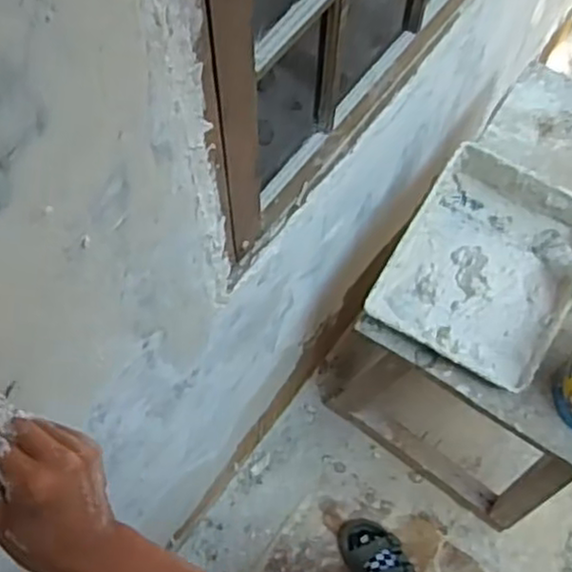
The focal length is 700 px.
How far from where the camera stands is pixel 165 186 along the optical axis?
61.9 cm

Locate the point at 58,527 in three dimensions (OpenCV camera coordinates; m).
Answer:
(-0.131, 0.140, 0.390)

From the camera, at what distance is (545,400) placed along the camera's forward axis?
109.9 centimetres

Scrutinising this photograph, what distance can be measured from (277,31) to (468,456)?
1.189m

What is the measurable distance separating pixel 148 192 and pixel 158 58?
121 mm

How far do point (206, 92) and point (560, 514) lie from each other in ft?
4.331

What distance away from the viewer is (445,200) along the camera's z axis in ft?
4.091

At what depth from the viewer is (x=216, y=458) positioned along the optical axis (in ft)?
4.294

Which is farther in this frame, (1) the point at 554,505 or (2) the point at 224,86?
(1) the point at 554,505

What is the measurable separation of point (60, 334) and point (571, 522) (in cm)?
134.4

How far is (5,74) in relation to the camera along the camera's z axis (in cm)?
39.0

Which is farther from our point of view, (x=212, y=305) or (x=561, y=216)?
(x=561, y=216)

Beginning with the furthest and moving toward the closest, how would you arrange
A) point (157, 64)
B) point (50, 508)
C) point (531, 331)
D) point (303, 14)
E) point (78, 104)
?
point (531, 331) → point (303, 14) → point (157, 64) → point (78, 104) → point (50, 508)

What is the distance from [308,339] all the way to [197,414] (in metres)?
0.438

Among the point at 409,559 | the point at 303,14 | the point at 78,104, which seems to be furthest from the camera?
the point at 409,559

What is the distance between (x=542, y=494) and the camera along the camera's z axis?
1336mm

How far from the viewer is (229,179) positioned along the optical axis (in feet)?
2.384

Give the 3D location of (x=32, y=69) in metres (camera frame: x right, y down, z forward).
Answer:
(-0.145, -0.123, 0.407)

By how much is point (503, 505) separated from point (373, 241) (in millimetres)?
605

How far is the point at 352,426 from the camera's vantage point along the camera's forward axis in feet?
5.268

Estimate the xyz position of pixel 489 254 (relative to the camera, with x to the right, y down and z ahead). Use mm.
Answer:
(337, -51, 1186)

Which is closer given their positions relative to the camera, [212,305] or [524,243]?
[212,305]

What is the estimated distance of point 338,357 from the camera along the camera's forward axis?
1674 millimetres
